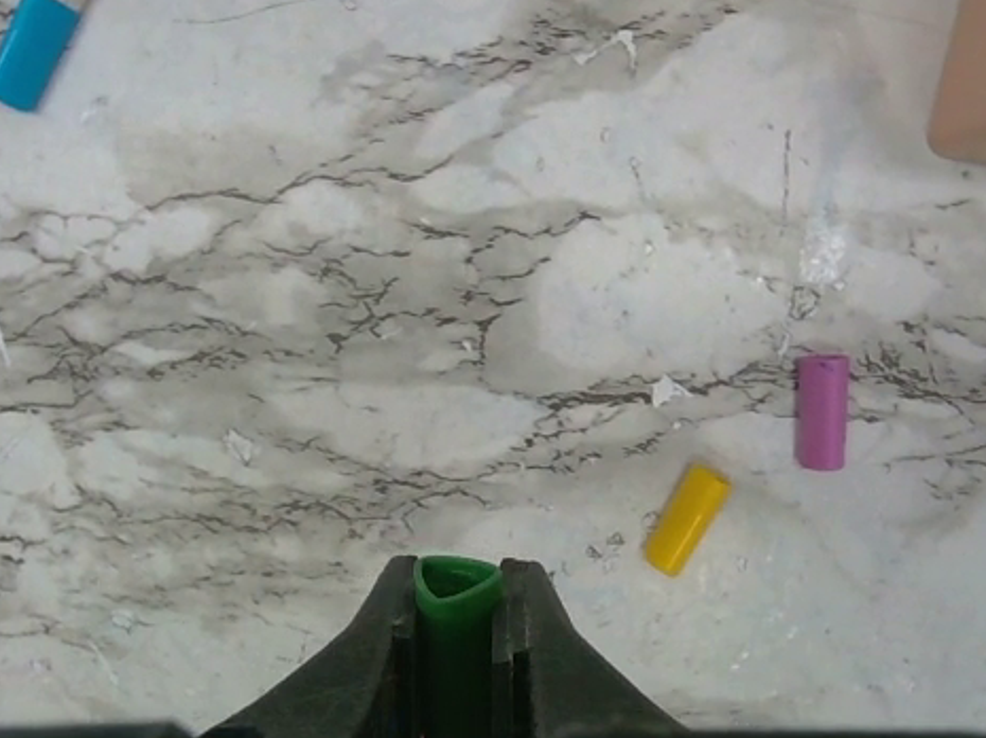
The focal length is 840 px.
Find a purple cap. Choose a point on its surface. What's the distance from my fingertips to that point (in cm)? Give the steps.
Where the fingertips would meet: at (468, 575), depth ≈ 14.9 cm
Purple cap: at (825, 374), depth ≈ 21.8 cm
Ahead = object depth - fingertip depth = 21.8 - 14.9 = 6.9 cm
Right of the fingertips ≈ 9.0 cm
Down from the fingertips ≈ -4.4 cm
Total distance = √(ahead² + right² + down²) = √(6.9² + 9.0² + (-4.4)²) = 12.2 cm
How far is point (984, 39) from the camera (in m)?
0.189
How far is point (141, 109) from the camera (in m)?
0.223
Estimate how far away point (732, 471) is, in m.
0.235
